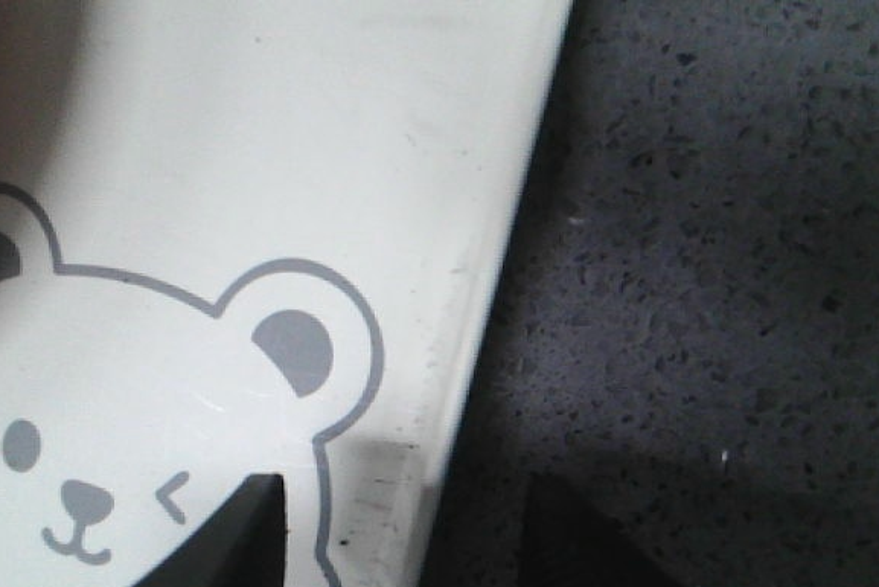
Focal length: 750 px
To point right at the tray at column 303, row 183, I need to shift 1.9 centimetres to the left and 4.8 centimetres up.
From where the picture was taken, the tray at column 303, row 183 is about 14.2 centimetres away.
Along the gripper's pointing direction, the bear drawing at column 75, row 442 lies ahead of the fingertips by 3.5 centimetres.
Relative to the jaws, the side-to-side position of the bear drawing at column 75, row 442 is 6.7 centimetres to the left.
